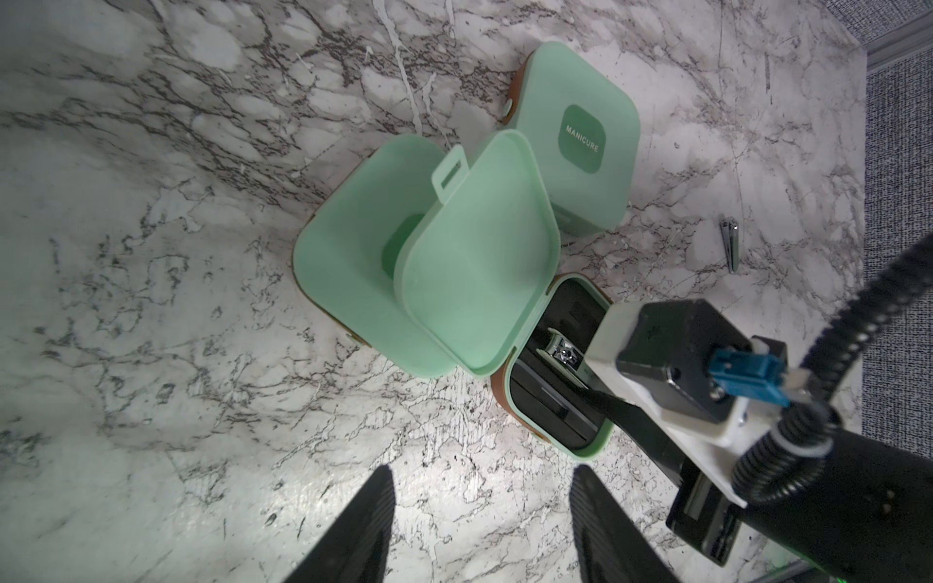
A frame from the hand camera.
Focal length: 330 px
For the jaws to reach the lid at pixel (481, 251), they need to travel 0.4 centimetres right, 3.1 centimetres up and 10.0 centimetres forward.
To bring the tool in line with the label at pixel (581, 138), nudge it right.
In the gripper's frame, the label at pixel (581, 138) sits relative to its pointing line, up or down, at 7.7 centimetres up.
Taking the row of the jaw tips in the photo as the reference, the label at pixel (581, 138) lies above it.
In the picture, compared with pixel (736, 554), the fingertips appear higher.
